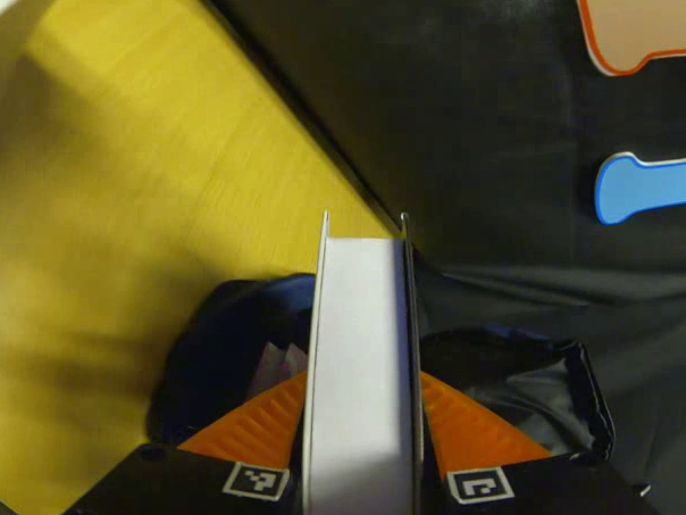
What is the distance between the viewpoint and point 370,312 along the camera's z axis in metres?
0.13

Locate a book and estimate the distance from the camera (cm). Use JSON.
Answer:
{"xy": [360, 308], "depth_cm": 13.1}

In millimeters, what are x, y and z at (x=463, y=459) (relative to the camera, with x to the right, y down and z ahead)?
(30, 62, 79)

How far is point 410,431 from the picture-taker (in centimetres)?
9.8

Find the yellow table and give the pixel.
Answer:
[97, 206]

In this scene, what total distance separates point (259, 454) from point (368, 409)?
3.7 cm

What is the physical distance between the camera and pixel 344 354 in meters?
0.12

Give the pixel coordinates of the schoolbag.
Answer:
(542, 375)

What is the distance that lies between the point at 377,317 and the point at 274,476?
0.07 meters

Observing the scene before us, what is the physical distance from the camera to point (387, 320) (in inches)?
5.00

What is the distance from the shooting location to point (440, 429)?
0.10 m

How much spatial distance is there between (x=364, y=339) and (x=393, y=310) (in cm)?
1.7

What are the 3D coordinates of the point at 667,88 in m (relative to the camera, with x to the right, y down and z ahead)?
(0.256, -0.144, 0.170)

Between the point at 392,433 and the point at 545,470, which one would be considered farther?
the point at 392,433

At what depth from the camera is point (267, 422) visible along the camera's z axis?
103 millimetres

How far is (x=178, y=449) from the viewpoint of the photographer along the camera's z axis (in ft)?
0.25

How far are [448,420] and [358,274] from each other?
6.9cm

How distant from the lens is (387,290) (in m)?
0.14
